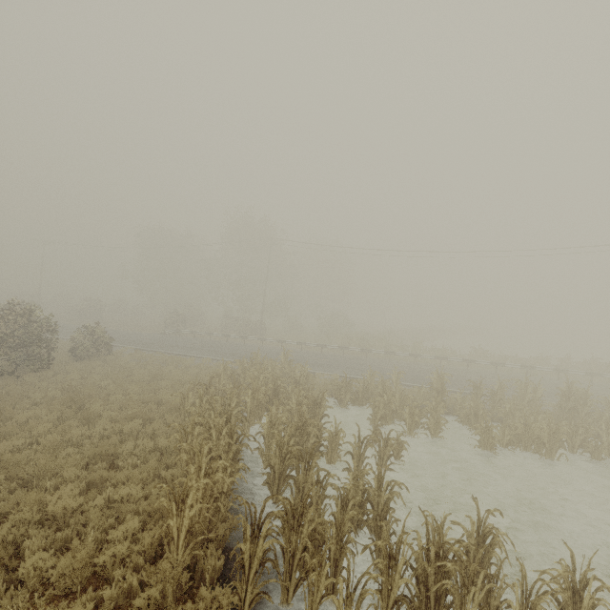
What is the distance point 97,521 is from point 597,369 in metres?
30.9

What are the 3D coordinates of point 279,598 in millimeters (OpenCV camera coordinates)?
(-428, 4970, 5172)

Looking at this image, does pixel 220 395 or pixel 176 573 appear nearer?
pixel 176 573

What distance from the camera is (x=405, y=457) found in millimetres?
11312

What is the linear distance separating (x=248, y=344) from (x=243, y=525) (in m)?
26.7

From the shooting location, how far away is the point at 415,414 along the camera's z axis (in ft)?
38.5

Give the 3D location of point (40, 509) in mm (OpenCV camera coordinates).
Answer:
(-5505, 4255, 6348)

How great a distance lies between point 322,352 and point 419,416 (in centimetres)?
1684

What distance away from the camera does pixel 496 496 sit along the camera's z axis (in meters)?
9.23

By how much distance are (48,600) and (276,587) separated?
3.59 metres

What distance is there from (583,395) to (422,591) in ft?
41.8

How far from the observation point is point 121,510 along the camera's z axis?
6438mm

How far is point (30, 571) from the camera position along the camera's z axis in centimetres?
479

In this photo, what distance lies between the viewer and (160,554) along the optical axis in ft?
18.9

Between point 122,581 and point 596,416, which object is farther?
point 596,416

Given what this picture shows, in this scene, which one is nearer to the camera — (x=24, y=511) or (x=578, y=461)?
(x=24, y=511)

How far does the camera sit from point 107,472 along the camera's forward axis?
7.47m

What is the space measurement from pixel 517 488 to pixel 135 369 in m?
17.9

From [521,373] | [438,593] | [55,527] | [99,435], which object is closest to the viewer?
[438,593]

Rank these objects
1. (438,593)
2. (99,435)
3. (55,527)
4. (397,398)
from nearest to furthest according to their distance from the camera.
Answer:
1. (438,593)
2. (55,527)
3. (99,435)
4. (397,398)

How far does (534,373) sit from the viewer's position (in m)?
23.6
